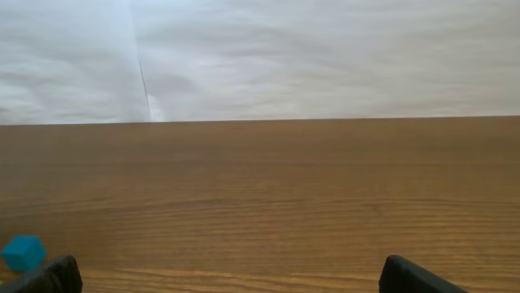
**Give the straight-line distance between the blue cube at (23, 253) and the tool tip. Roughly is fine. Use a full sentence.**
From the fingertips, the distance to the blue cube at (23, 253) comes to 31 centimetres.

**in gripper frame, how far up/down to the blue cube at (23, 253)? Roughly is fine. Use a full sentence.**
The gripper's vertical error to the blue cube at (23, 253), expressed in its own frame, is 15 centimetres down.

